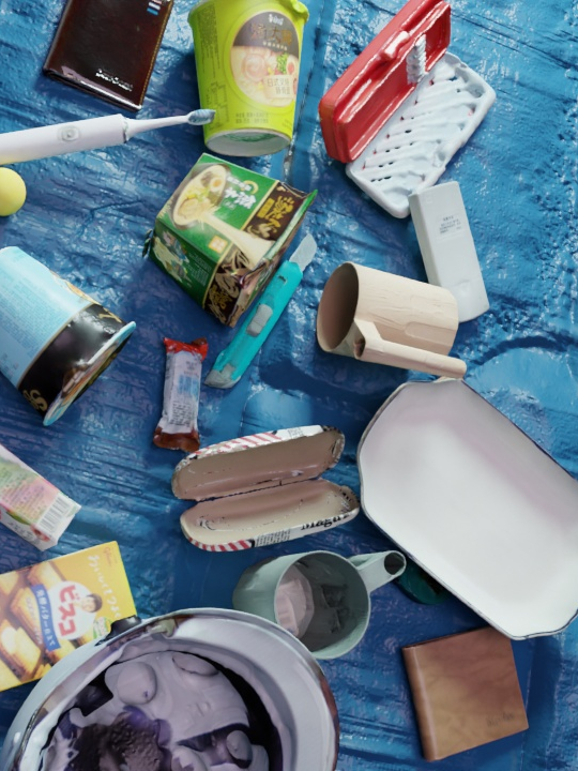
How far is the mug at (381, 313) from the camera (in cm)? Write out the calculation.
Edge pixels: (315, 328), (466, 365)
True size ≈ 14.0 cm
Size in pixels = √((466 - 315)² + (365 - 328)²) = 155 px
Focal length ≈ 980 px
Distance = focal length · true size / size in pixels = 980 · 14.0 / 155 = 88.5 cm
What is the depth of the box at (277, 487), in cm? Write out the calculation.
Edge pixels: (182, 534), (355, 494)
True size ≈ 15.2 cm
Size in pixels = √((355 - 182)² + (534 - 494)²) = 178 px
Distance = focal length · true size / size in pixels = 980 · 15.2 / 178 = 83.7 cm
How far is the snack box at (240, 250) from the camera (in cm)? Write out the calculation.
Edge pixels: (283, 182), (206, 310)
True size ≈ 13.1 cm
Size in pixels = √((283 - 206)² + (310 - 182)²) = 149 px
Distance = focal length · true size / size in pixels = 980 · 13.1 / 149 = 86.2 cm
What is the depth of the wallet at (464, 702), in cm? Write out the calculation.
Edge pixels: (453, 634), (477, 746)
True size ≈ 10.4 cm
Size in pixels = √((477 - 453)² + (746 - 634)²) = 115 px
Distance = focal length · true size / size in pixels = 980 · 10.4 / 115 = 88.6 cm
